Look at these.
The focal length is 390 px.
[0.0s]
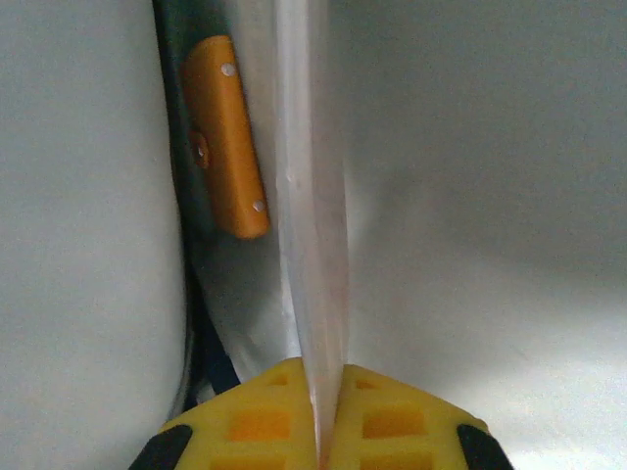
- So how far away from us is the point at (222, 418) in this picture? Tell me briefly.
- The point at (222, 418) sits about 2.6 inches away.
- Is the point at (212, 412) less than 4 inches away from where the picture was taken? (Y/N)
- Y.
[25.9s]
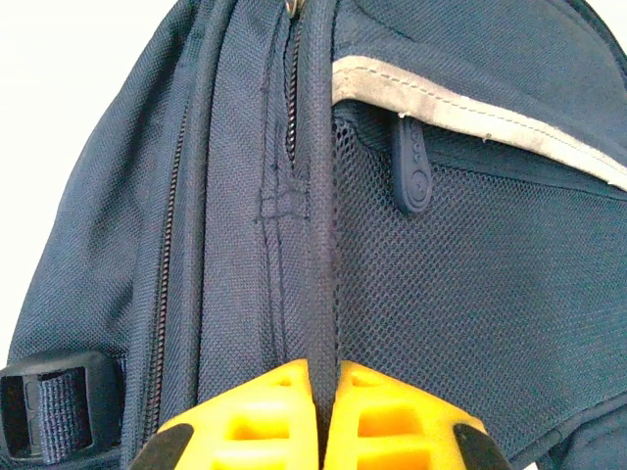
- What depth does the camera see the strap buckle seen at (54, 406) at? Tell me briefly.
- 4.5 inches.
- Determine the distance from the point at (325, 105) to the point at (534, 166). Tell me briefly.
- roughly 3.8 inches
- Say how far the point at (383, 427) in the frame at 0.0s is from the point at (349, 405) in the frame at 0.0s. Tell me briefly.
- Straight line: 0.3 inches.
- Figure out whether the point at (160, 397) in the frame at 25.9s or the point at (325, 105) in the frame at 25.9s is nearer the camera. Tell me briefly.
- It's the point at (325, 105) in the frame at 25.9s.
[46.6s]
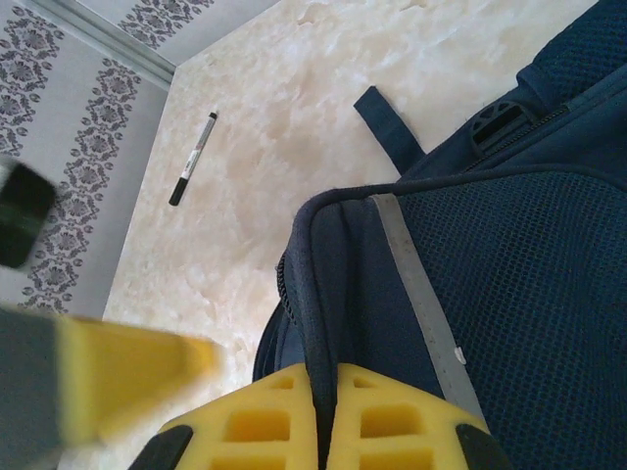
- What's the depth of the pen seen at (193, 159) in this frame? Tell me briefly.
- About 21.4 inches.
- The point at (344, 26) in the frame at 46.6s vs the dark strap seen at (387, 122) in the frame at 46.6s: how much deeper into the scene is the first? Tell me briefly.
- Close to 3.2 inches.
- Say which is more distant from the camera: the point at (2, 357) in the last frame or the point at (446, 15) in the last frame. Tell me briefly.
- My answer is the point at (446, 15) in the last frame.
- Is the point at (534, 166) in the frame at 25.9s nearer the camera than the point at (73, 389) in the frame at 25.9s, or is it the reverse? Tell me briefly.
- I'd say the point at (73, 389) in the frame at 25.9s.
